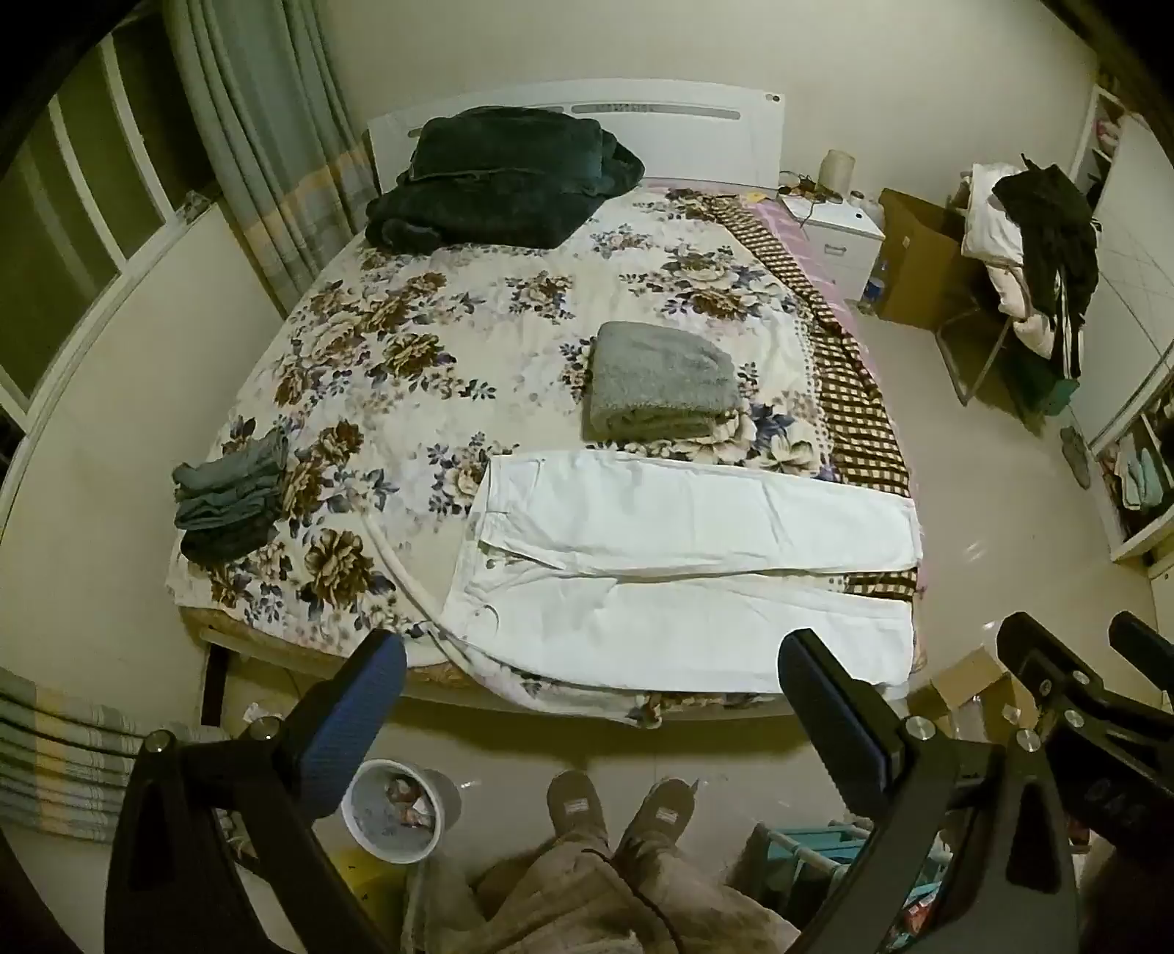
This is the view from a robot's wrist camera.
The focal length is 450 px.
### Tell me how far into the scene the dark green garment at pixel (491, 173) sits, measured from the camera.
1.229 meters

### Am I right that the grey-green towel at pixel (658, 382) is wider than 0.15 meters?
yes

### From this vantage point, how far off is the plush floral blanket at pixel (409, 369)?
1.019 meters

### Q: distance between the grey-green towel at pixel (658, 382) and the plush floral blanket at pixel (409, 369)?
0.619 meters

